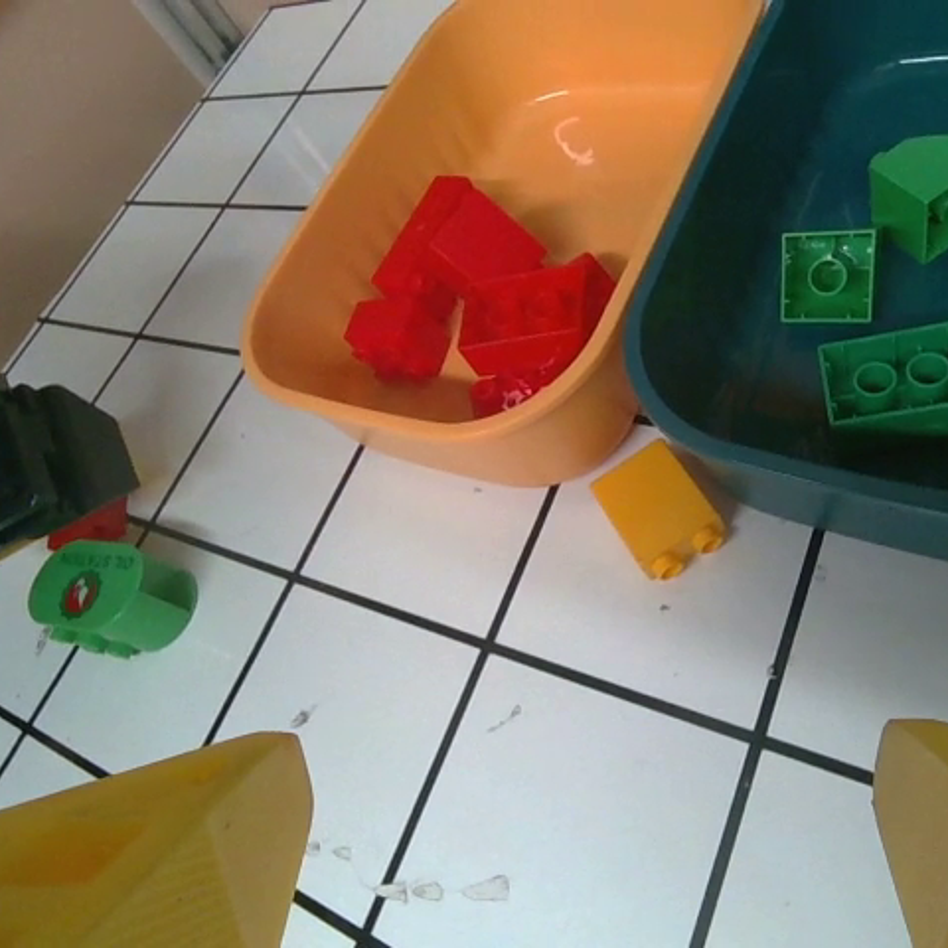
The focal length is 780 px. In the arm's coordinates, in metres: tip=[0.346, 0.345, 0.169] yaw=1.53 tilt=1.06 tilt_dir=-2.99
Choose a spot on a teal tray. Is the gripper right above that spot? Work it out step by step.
Teal tray: pixel (719, 358)
Where the gripper would land: (776, 884)
Offset right in the image ≈ 0.009 m (as if seen from straight overhead; perspective puts the point's pixel left of the landing spot)
Offset up in the image ≈ 0.169 m
Image right, in the arm's axes = (cos(yaw), sin(yaw)) = (cos(1.53), sin(1.53)) = (0.041, 0.999)
Image up, in the arm's axes = (-sin(yaw), cos(yaw)) = (-0.999, 0.041)
Move = offset right * image right + offset up * image up = 0.009 * (0.041, 0.999) + 0.169 * (-0.999, 0.041) = (-0.168, 0.016) m
Target = tip + move = (0.346, 0.345) + (-0.168, 0.016) = (0.178, 0.361) m
Length of the move = sqrt((-0.168)^2 + 0.016^2) = 0.169 m
Lined up (within 0.02 m)? 0.169 >= 0.02, so no
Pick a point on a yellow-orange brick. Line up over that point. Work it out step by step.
Yellow-orange brick: pixel (660, 508)
Where the gripper would land: (776, 884)
Offset right in the image ≈ -0.019 m
Offset up in the image ≈ 0.113 m
Image right, in the arm's axes = (cos(yaw), sin(yaw)) = (cos(1.53), sin(1.53)) = (0.041, 0.999)
Image up, in the arm's axes = (-sin(yaw), cos(yaw)) = (-0.999, 0.041)
Move = offset right * image right + offset up * image up = -0.019 * (0.041, 0.999) + 0.113 * (-0.999, 0.041) = (-0.114, -0.014) m
Target = tip + move = (0.346, 0.345) + (-0.114, -0.014) = (0.232, 0.331) m
Length of the move = sqrt((-0.114)^2 + (-0.014)^2) = 0.115 m
Lined up before moving (within 0.02 m)? 0.115 >= 0.02, so no
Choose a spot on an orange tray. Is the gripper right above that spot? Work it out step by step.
Orange tray: pixel (532, 139)
Where the gripper would land: (776, 884)
Offset right in the image ≈ -0.068 m
Offset up in the image ≈ 0.342 m
Image right, in the arm's axes = (cos(yaw), sin(yaw)) = (cos(1.53), sin(1.53)) = (0.041, 0.999)
Image up, in the arm's axes = (-sin(yaw), cos(yaw)) = (-0.999, 0.041)
Move = offset right * image right + offset up * image up = -0.068 * (0.041, 0.999) + 0.342 * (-0.999, 0.041) = (-0.344, -0.054) m
Target = tip + move = (0.346, 0.345) + (-0.344, -0.054) = (0.002, 0.291) m
Length of the move = sqrt((-0.344)^2 + (-0.054)^2) = 0.348 m
Lined up (within 0.02 m)? 0.348 >= 0.02, so no
